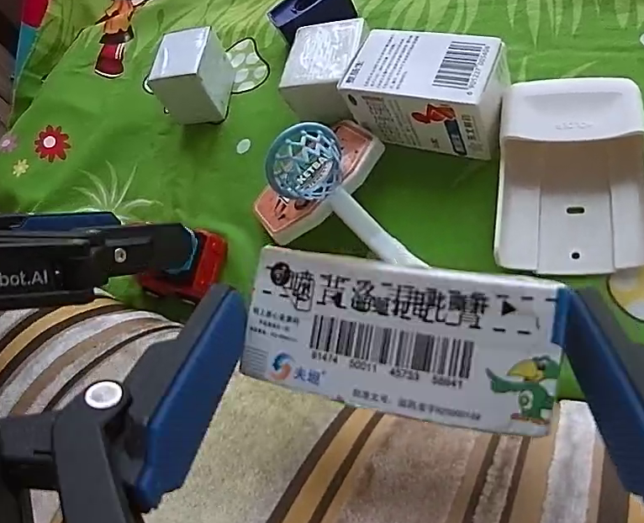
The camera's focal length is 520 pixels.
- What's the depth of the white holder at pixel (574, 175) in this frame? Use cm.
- 19.1 centimeters
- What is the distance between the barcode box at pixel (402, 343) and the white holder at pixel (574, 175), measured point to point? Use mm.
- 130 millimeters
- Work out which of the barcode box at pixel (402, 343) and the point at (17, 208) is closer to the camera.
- The barcode box at pixel (402, 343)
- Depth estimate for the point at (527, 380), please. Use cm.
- 9.5 centimeters
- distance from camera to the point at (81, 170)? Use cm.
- 32.8 centimeters
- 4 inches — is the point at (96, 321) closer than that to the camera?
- Nope
